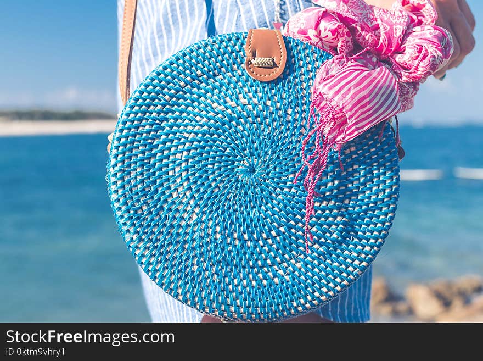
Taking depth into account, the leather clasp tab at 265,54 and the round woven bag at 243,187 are 0.092 m apart.
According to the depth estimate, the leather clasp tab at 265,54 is 0.531 m from the camera.
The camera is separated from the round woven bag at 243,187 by 0.529 m.
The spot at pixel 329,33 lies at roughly 0.525 m from the camera.
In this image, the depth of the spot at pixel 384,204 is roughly 0.530 m.
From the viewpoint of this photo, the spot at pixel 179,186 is 0.525 m away.
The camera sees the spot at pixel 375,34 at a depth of 0.539 m.
